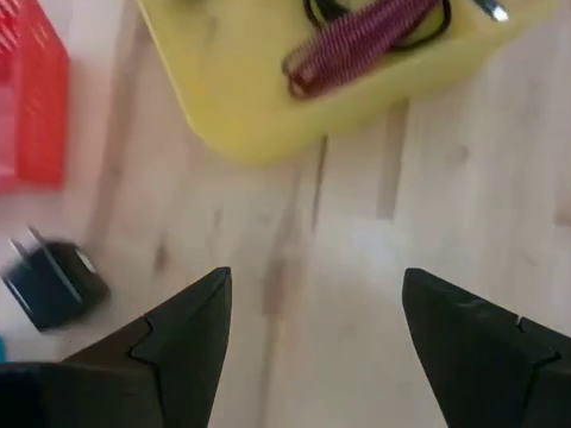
1. How far is the point at (249, 309) to the point at (375, 364)?
(A) 5 centimeters
(B) 8 centimeters
B
2. distance camera the bin at (258, 108)
(A) 24 centimeters
(B) 40 centimeters
A
3. Could you estimate how far the tiny dark cube at (56, 285) is from the camera?
(A) 20 centimeters
(B) 30 centimeters
(C) 13 centimeters
A
4. I'd like to know the distance between the bin at (258, 108) and the tiny dark cube at (56, 285).
(A) 9 centimeters
(B) 15 centimeters
B
5. I need to know: is the point at (56, 276) nearer the camera than the point at (476, 308) is?
(A) Yes
(B) No
B
6. If I drew a straight line from the point at (213, 231) to the point at (157, 106), how long would it be?
(A) 18 centimeters
(B) 9 centimeters
B
7. What is the depth value of the point at (157, 106)?
(A) 37 centimeters
(B) 24 centimeters
B
8. What's the range from the camera to the point at (375, 364)?
(A) 21 centimeters
(B) 11 centimeters
A
